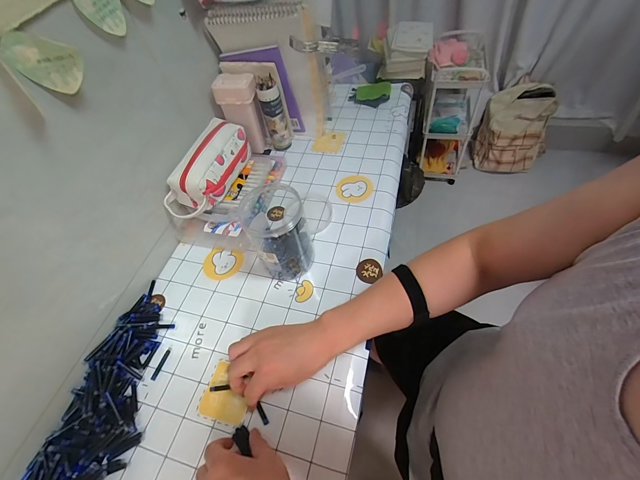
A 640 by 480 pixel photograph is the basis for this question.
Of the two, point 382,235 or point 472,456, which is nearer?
point 472,456

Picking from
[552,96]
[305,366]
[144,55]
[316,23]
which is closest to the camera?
[305,366]

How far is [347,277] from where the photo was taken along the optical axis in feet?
1.82

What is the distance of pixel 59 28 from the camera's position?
37.3 cm

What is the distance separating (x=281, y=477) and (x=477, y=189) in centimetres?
171.6

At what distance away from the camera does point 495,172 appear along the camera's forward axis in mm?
1684

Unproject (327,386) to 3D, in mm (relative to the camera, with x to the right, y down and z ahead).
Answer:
(11, 214, 446)

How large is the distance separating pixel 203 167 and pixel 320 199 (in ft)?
0.81

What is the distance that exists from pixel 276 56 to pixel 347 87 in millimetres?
356

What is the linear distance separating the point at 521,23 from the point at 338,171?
166.9 centimetres

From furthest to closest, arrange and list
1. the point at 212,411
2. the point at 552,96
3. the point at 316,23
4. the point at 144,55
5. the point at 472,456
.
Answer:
the point at 552,96 > the point at 316,23 > the point at 144,55 > the point at 212,411 > the point at 472,456

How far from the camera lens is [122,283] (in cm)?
53.9

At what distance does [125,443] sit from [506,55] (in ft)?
6.93

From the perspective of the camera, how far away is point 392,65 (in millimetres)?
1289

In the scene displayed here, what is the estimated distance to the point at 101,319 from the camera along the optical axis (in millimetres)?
513

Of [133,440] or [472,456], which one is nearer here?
[472,456]

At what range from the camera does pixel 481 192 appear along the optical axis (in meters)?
1.67

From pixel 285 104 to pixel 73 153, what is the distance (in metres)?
0.45

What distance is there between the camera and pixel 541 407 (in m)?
0.25

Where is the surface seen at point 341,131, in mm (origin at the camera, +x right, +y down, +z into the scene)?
(57, -287, 802)

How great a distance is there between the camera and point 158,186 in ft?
1.88

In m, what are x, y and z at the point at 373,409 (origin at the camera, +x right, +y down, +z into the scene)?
(0.172, 0.544, 0.974)

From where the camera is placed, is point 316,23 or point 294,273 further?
point 316,23
